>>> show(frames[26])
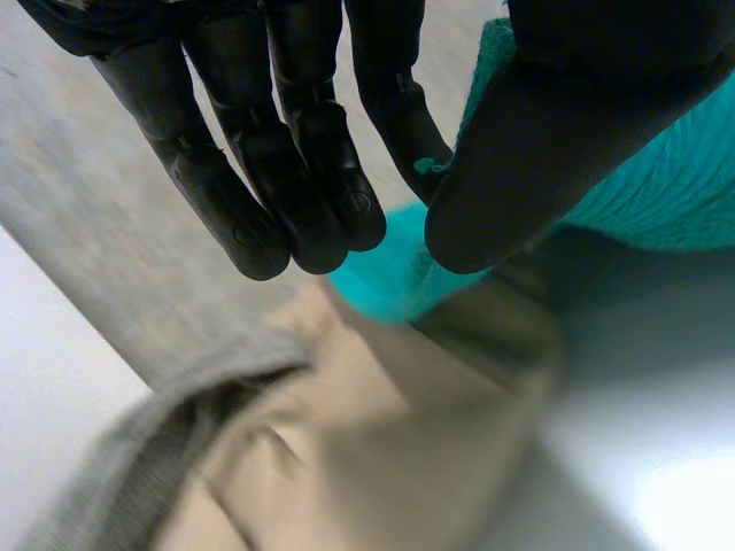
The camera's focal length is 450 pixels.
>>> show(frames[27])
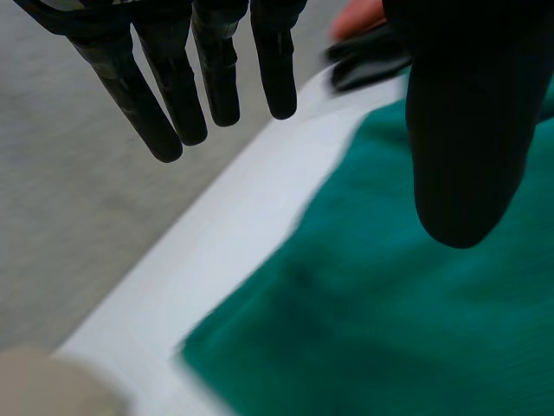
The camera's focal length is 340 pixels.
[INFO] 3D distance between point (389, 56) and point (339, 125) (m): 0.120
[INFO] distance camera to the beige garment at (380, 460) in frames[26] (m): 0.166
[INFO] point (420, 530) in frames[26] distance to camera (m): 0.151
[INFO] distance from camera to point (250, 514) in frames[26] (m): 0.163
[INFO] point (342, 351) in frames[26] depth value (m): 0.272
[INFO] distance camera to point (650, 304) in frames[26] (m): 0.201
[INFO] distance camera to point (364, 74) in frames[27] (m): 0.513
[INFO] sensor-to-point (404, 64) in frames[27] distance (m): 0.483
